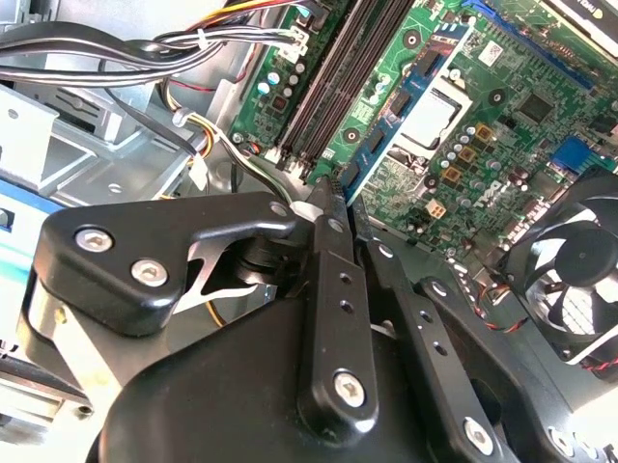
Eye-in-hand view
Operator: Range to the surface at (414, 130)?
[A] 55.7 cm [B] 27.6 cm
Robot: B
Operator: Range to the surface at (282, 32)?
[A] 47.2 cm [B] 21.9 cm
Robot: B
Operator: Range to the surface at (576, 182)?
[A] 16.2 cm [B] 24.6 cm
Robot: B
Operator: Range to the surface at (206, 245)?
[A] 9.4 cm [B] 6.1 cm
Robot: A
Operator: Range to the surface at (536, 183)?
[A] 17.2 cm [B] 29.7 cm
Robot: B
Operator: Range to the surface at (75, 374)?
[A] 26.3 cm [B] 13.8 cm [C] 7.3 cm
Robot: C
